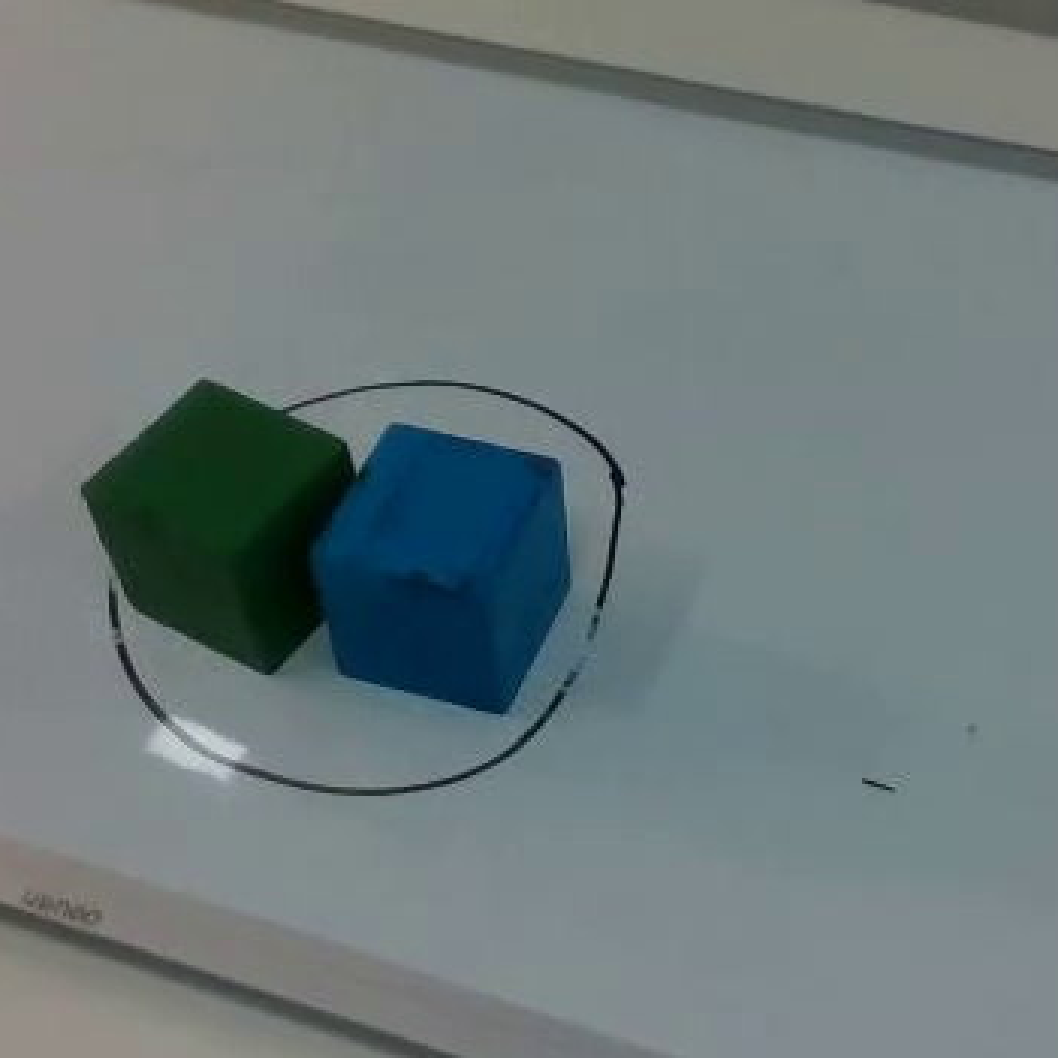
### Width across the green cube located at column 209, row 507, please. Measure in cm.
about 5.7 cm

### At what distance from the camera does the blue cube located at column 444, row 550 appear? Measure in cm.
about 45.1 cm

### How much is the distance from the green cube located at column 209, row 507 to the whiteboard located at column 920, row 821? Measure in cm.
about 19.6 cm

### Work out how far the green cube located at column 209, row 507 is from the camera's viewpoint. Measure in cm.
about 46.6 cm

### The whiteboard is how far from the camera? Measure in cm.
about 46.0 cm

